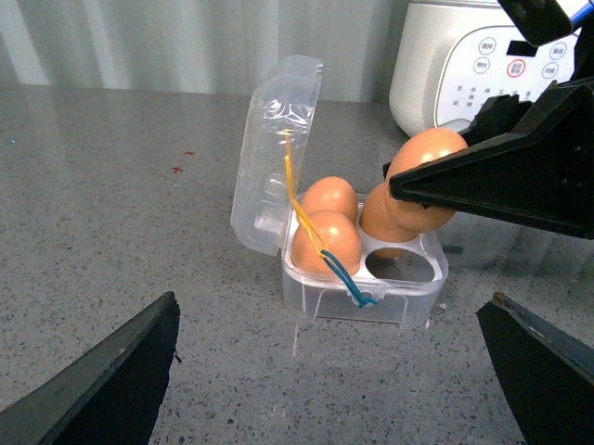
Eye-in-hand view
Estimate the distance from the camera to pixel <479, 362>. Answer in cm.
20.7cm
Quick one: depth of pixel <131, 164>, in cm?
40.9cm
From this vantage point, how far off is pixel <131, 400>, in cm?
7.6cm
How much distance separates the camera from pixel <530, 376>, in cm?
8.3cm
Compute the norm of the vector from pixel <131, 400> to pixel <23, 150>. Answer in cm.
47.2cm
Camera distance of pixel <162, 25>, in cm?
63.3cm
What's the spatial distance between pixel <56, 138> and pixel <530, 376>, in cm?
54.5cm
